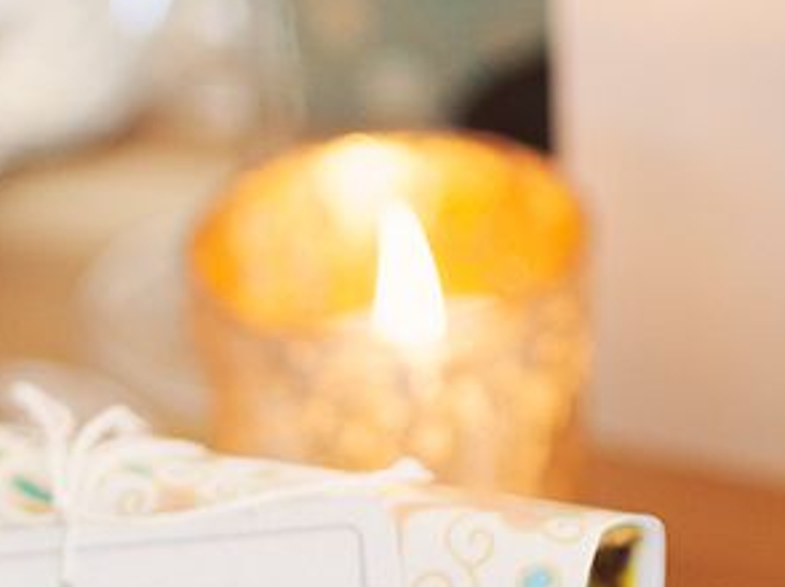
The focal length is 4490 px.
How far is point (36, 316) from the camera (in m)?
0.997
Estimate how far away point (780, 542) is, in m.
0.906
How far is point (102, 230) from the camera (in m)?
1.025
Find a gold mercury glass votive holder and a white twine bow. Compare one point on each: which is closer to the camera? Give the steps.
Gold mercury glass votive holder: pixel (399, 310), depth ~ 81.4 cm
White twine bow: pixel (73, 454), depth ~ 71.2 cm
Comparison: 71.2 < 81.4
Answer: white twine bow
